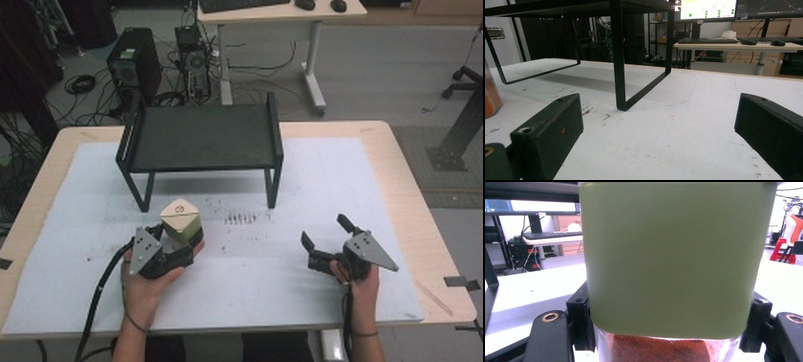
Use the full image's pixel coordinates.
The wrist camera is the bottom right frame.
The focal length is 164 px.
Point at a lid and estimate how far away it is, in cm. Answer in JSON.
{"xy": [676, 257], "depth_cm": 4.2}
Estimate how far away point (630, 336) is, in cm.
5.0
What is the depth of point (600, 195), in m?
0.039
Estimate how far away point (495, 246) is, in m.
2.288
